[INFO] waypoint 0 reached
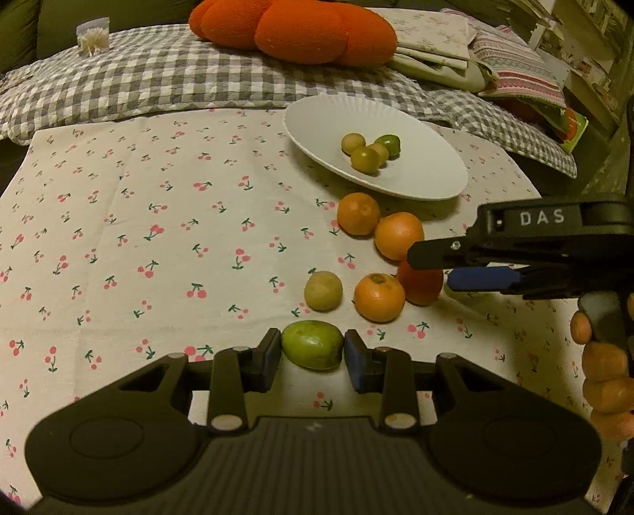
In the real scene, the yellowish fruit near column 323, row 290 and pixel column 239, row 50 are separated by 0.400 m, point to point.
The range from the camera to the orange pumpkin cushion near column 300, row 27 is 0.297 m.
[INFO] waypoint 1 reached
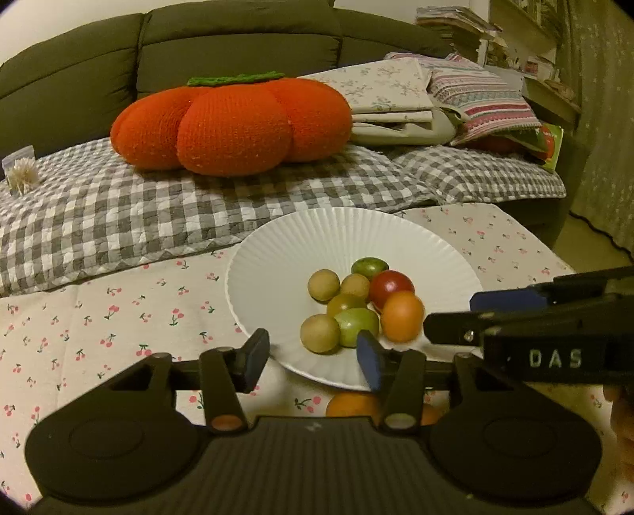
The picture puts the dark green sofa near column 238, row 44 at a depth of 0.620 m.
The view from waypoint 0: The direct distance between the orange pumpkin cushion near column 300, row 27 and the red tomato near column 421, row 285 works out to 0.355 m.
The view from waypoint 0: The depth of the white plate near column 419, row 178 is 0.307 m.
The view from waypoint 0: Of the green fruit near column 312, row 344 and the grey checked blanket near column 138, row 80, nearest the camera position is the green fruit.
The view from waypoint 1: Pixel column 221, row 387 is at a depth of 0.077 m.
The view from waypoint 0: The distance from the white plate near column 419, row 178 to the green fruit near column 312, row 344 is 0.245 m.
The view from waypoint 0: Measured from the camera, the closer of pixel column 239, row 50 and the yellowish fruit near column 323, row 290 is the yellowish fruit near column 323, row 290.
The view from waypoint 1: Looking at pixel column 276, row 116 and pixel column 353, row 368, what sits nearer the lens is pixel column 353, row 368.
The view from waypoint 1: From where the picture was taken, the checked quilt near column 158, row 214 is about 0.287 m away.
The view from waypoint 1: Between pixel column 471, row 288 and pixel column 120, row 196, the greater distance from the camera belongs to pixel column 120, row 196.
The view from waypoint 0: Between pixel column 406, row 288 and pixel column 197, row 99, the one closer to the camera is pixel column 406, row 288.
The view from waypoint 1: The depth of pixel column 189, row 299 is 0.247 m.
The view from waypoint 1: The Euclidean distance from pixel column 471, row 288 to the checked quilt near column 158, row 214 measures 0.319 m.
